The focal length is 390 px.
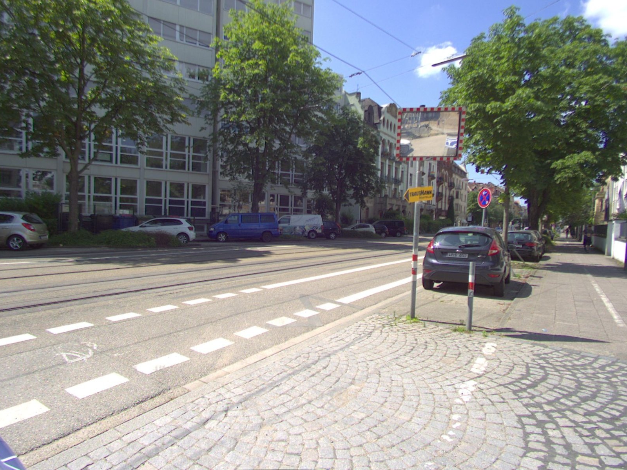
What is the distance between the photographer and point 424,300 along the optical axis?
819cm

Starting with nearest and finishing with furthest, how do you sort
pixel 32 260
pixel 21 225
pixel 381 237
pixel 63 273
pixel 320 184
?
pixel 63 273 < pixel 32 260 < pixel 21 225 < pixel 320 184 < pixel 381 237

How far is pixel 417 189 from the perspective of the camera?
77444 mm

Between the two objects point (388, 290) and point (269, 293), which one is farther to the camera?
point (388, 290)

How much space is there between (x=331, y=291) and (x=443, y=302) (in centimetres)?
226

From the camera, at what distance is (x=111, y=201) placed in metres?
28.5

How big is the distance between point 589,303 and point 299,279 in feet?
20.4

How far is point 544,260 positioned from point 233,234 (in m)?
17.6

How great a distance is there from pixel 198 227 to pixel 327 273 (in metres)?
23.2

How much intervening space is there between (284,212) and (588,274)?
1245 inches

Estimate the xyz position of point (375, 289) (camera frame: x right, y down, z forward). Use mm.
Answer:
(1455, 1258, 9408)

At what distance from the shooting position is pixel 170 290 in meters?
7.68

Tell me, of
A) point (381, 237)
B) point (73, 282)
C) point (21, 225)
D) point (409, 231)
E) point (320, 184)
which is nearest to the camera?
point (73, 282)

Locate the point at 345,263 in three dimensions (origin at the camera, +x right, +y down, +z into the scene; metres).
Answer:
(1.22, 1.07, 15.43)

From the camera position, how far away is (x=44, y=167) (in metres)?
24.7

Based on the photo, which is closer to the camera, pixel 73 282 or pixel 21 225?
pixel 73 282

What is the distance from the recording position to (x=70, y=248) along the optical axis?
16.4m

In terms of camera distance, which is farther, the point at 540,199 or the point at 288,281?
the point at 540,199

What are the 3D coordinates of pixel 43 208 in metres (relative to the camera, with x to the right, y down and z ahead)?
(-14.94, -1.40, 20.61)

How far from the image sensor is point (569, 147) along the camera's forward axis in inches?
973

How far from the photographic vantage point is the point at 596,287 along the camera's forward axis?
10656mm

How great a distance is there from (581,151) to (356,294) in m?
25.1

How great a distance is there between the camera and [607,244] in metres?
24.0
